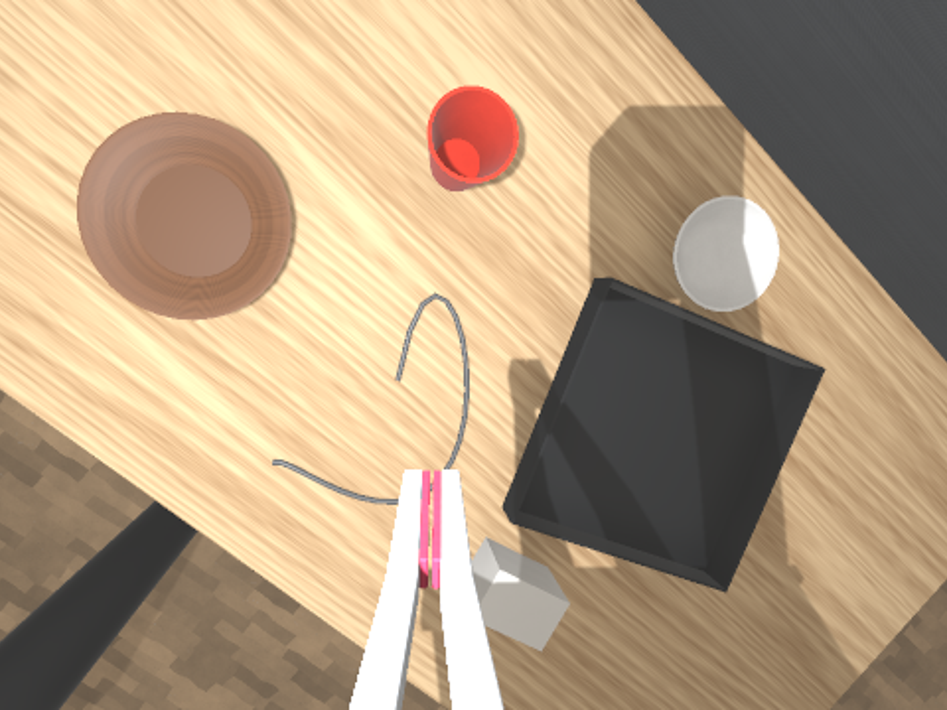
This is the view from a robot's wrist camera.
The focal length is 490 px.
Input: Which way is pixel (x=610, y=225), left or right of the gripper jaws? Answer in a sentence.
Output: Pretty sure it's right.
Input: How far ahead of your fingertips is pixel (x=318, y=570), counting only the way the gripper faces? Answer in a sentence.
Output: Pixel (x=318, y=570) is 175 mm ahead.
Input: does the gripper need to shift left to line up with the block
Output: no
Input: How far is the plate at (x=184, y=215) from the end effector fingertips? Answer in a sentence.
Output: Distance is 376 mm.
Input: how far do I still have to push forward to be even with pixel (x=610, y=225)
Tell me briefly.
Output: Estimated 353 mm.
